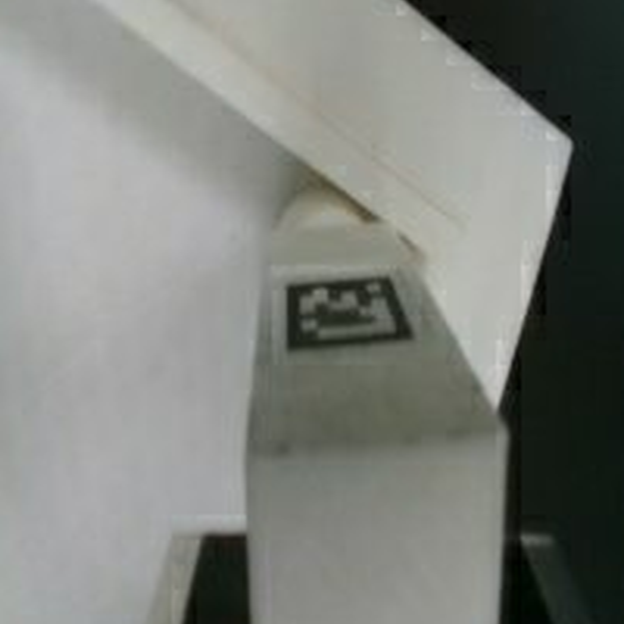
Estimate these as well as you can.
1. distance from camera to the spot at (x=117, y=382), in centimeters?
~14.9 centimeters
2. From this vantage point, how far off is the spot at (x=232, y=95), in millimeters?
~115 millimeters
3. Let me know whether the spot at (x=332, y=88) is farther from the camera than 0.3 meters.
No
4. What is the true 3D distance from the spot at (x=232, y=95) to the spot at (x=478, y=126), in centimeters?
~5.9 centimeters
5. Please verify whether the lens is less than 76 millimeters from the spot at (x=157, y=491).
No
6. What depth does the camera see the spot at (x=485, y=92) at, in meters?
~0.118 meters
